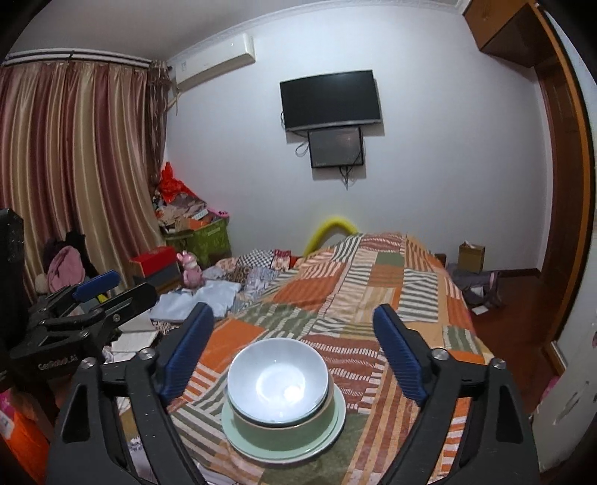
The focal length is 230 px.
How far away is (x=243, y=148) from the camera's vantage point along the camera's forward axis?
1827 mm

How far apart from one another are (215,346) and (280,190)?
5.050 ft

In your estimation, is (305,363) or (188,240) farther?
(188,240)

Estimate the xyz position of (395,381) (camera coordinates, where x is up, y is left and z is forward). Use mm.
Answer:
(-235, -183, 327)

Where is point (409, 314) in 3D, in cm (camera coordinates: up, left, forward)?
(-18.1, -32.2, 55.1)

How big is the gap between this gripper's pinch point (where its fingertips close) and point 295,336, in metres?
0.422

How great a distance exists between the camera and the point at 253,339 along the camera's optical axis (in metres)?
0.514

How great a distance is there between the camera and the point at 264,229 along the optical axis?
201.6cm

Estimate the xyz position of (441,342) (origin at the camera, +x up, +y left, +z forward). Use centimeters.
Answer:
(-20.2, -32.1, 38.7)

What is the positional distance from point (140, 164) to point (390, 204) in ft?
7.068

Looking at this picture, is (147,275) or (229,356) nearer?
(229,356)

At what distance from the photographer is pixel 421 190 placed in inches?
58.99

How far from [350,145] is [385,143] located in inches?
10.90

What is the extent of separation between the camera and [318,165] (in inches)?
63.72

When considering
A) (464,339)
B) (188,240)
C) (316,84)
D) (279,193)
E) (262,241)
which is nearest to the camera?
(464,339)

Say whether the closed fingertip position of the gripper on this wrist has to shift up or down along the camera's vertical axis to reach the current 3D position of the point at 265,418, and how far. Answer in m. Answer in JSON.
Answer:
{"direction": "down", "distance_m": 0.179}

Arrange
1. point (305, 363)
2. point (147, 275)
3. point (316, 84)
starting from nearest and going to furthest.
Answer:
point (305, 363)
point (147, 275)
point (316, 84)

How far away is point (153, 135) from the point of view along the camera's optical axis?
1781 millimetres

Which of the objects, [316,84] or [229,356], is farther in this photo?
[316,84]

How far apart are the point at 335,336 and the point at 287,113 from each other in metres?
1.632

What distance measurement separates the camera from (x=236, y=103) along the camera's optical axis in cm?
170.2

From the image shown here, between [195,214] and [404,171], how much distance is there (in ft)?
5.861

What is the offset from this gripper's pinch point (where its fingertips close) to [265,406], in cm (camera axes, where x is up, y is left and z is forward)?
(-19.4, 3.9, 14.6)

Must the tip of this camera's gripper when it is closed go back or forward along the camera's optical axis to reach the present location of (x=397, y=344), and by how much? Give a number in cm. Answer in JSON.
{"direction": "back", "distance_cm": 3.9}

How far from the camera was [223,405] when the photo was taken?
11.86 inches

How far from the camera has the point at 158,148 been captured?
1.891m

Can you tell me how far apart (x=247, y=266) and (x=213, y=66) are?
1801 mm
